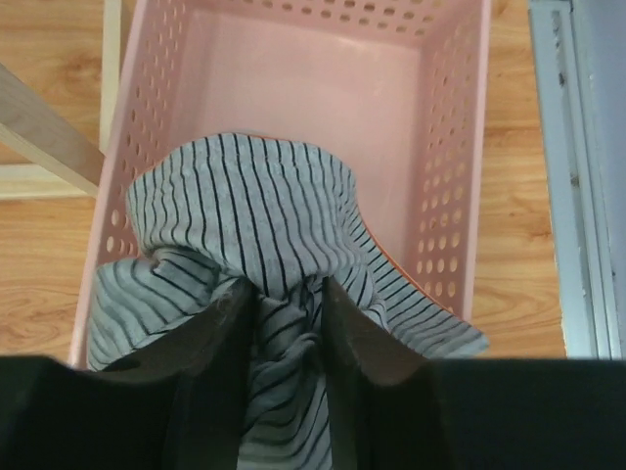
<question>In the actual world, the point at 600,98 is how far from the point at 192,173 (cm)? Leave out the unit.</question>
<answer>41.3</answer>
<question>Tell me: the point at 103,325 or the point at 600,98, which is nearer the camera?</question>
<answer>point at 103,325</answer>
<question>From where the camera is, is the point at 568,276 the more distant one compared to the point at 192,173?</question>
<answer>yes</answer>
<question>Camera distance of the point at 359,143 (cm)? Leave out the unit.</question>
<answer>32.7</answer>
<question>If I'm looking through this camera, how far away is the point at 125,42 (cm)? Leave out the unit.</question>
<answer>30.0</answer>
